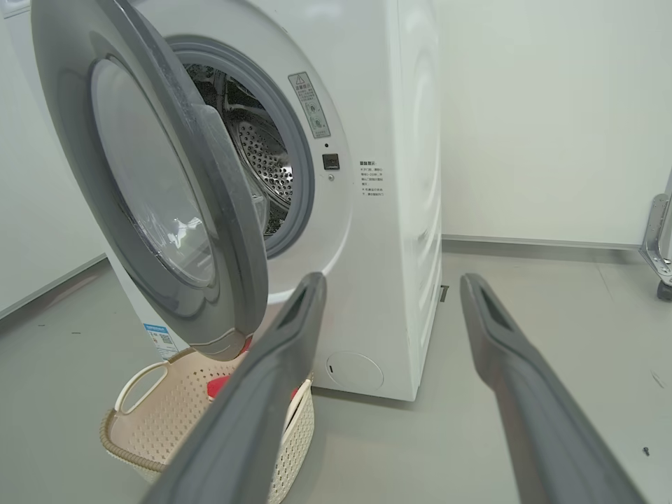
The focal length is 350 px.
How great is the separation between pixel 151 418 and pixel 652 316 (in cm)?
106.2

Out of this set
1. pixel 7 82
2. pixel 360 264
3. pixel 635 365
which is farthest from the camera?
pixel 7 82

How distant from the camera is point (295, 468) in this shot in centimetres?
49.7

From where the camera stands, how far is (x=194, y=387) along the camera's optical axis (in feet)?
2.13

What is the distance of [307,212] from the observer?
50.5cm

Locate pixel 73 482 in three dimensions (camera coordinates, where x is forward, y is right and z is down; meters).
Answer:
(0.585, -0.450, 0.396)

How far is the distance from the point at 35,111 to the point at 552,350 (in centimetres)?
157.7

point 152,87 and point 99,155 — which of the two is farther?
point 99,155

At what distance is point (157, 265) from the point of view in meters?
0.59

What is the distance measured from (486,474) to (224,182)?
53.8cm

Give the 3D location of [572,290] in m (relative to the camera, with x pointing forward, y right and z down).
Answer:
(0.833, 0.633, 0.099)

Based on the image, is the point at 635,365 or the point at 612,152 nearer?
the point at 635,365

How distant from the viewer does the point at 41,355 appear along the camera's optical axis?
37.16 inches

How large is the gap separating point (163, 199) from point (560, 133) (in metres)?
0.88

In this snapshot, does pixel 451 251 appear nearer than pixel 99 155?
No

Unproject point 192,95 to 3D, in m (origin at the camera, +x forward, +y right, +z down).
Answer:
(0.275, -0.107, -0.117)

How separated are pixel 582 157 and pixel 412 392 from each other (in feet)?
2.36

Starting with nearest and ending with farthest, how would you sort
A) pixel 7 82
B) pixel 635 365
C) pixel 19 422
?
pixel 635 365 → pixel 19 422 → pixel 7 82

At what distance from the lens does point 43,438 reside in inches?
26.99

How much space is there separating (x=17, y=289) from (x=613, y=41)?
1689mm

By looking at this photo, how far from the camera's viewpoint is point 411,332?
0.53 m

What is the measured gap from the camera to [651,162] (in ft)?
2.40

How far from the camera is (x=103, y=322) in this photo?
1.05 meters
